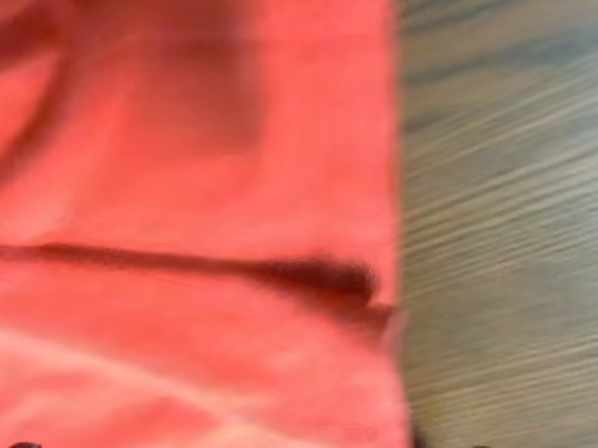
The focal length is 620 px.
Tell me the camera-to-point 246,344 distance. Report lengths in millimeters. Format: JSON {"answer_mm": 186}
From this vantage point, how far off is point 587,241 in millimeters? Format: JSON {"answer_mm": 149}
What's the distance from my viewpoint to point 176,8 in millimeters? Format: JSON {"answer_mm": 143}
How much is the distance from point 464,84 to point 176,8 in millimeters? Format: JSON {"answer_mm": 67}
